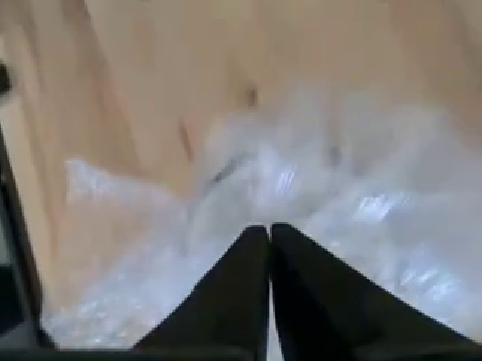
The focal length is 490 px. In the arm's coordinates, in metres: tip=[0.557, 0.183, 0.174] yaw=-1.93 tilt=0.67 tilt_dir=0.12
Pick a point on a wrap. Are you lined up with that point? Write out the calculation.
Wrap: at (391, 228)
Where the gripper would land if lowered vertically: (356, 270)
Error right in the picture ≈ 0.021 m
Error up in the picture ≈ 0.023 m
Picture right, in the arm's axes = (cos(yaw), sin(yaw)) = (cos(-1.93), sin(-1.93)) = (-0.352, -0.936)
Picture up, in the arm's axes = (-sin(yaw), cos(yaw)) = (0.936, -0.352)
Move = error right * picture right + error up * picture up = 0.021 * (-0.352, -0.936) + 0.023 * (0.936, -0.352) = (0.014, -0.028) m
Goal = tip + move = (0.557, 0.183) + (0.014, -0.028) = (0.571, 0.155) m
Distance to move = sqrt(0.014^2 + (-0.028)^2) = 0.031 m
Lined up (within 0.02 m)? 0.031 >= 0.02, so no
